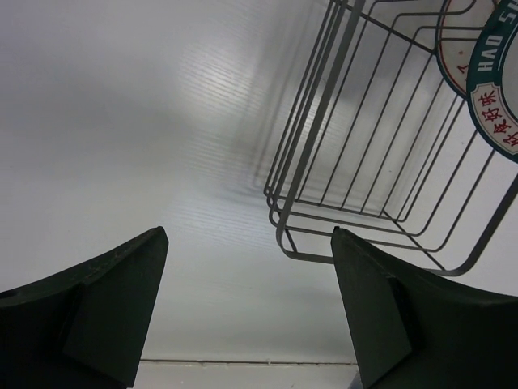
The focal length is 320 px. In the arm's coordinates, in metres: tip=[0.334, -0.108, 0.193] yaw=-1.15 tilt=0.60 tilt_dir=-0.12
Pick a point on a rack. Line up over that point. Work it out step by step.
Rack: pixel (382, 157)
Spot straight below the gripper: (191, 152)
Offset right in the picture: about 0.226 m
Offset up in the picture: about -0.023 m
Picture right, in the arm's axes = (cos(yaw), sin(yaw)) = (cos(-1.15), sin(-1.15)) = (0.408, -0.913)
Picture up, in the arm's axes = (-sin(yaw), cos(yaw)) = (0.913, 0.408)
Move = offset right * picture right + offset up * picture up = 0.226 * (0.408, -0.913) + (-0.023) * (0.913, 0.408) = (0.071, -0.216) m
Target = tip + move = (0.334, -0.108) + (0.071, -0.216) = (0.405, -0.324) m
Length of the move = sqrt(0.071^2 + (-0.216)^2) = 0.227 m
Lined up already (within 0.02 m)? 0.227 >= 0.02, so no
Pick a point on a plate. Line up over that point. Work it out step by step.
Plate: pixel (494, 113)
Spot straight below the gripper: (191, 152)
Offset right in the picture: about 0.246 m
Offset up in the picture: about 0.040 m
Picture right, in the arm's axes = (cos(yaw), sin(yaw)) = (cos(-1.15), sin(-1.15)) = (0.408, -0.913)
Picture up, in the arm's axes = (-sin(yaw), cos(yaw)) = (0.913, 0.408)
Move = offset right * picture right + offset up * picture up = 0.246 * (0.408, -0.913) + 0.040 * (0.913, 0.408) = (0.137, -0.208) m
Target = tip + move = (0.334, -0.108) + (0.137, -0.208) = (0.471, -0.316) m
Length of the move = sqrt(0.137^2 + (-0.208)^2) = 0.249 m
Lined up already (within 0.02 m)? 0.249 >= 0.02, so no
